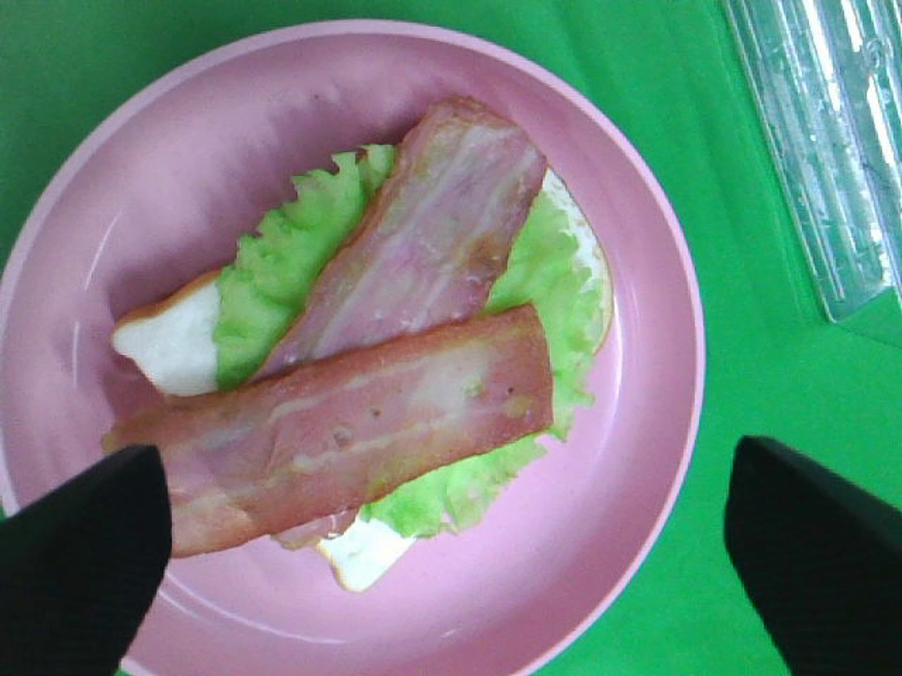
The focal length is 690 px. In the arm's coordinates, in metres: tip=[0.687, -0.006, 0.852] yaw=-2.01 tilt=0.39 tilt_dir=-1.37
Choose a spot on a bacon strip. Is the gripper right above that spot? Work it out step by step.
Bacon strip: pixel (276, 454)
Going straight down, the gripper lands at: (354, 381)
Offset right in the image ≈ -0.021 m
Offset up in the image ≈ -0.019 m
Image right, in the arm's axes = (cos(yaw), sin(yaw)) = (cos(-2.01), sin(-2.01)) = (-0.425, -0.905)
Image up, in the arm's axes = (-sin(yaw), cos(yaw)) = (0.905, -0.425)
Move = offset right × image right + offset up × image up = -0.021 × (-0.425, -0.905) + (-0.019) × (0.905, -0.425) = (-0.008, 0.027) m
New position = tip + move = (0.687, -0.006) + (-0.008, 0.027) = (0.679, 0.021) m
Distance to move = √((-0.008)² + 0.027²) = 0.028 m
Lined up (within 0.02 m)? 0.028 ≥ 0.02, so no
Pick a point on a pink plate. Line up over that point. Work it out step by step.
Pink plate: pixel (148, 207)
Going straight down, the gripper lands at: (354, 381)
Offset right in the image ≈ -0.053 m
Offset up in the image ≈ 0.048 m
Image right, in the arm's axes = (cos(yaw), sin(yaw)) = (cos(-2.01), sin(-2.01)) = (-0.425, -0.905)
Image up, in the arm's axes = (-sin(yaw), cos(yaw)) = (0.905, -0.425)
Move = offset right × image right + offset up × image up = -0.053 × (-0.425, -0.905) + 0.048 × (0.905, -0.425) = (0.066, 0.028) m
New position = tip + move = (0.687, -0.006) + (0.066, 0.028) = (0.753, 0.022) m
Distance to move = √(0.066² + 0.028²) = 0.072 m
Already lined up (within 0.02 m)? 0.072 ≥ 0.02, so no
